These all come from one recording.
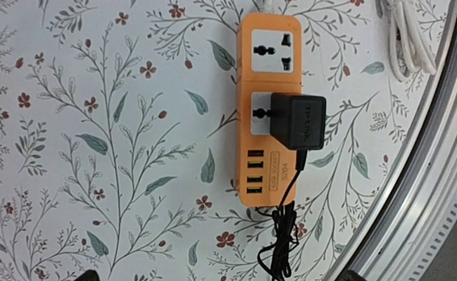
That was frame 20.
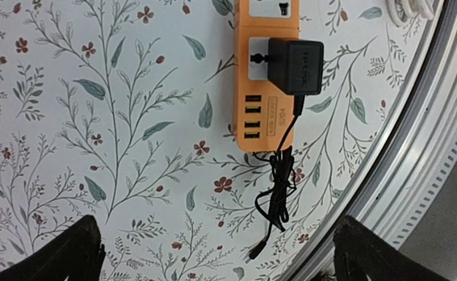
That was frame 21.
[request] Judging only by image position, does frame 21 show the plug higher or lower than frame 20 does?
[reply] higher
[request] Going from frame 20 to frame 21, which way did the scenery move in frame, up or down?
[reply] up
